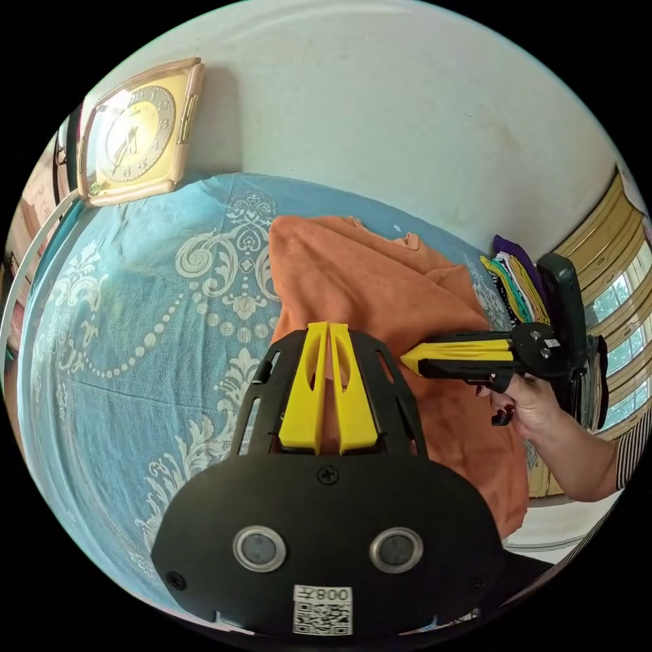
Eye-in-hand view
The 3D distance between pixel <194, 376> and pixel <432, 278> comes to 20.4 in.
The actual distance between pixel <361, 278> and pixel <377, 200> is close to 20.5 in.
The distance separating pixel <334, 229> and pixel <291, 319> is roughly 9.4 in.
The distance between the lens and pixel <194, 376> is 9.0 in.
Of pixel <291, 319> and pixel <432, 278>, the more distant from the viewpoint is pixel <432, 278>.
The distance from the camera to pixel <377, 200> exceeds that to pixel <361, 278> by 11.4 in.
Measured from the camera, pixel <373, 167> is 19.7 in away.
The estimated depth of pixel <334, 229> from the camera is 14.9 in.
